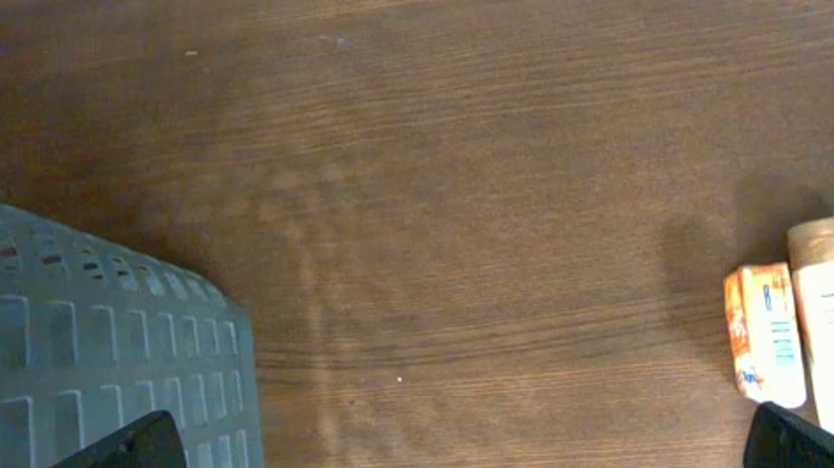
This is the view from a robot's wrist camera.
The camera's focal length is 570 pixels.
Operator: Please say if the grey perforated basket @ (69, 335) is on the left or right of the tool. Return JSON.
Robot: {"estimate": "left"}
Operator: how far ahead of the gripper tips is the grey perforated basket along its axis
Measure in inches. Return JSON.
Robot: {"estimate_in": 4.4}
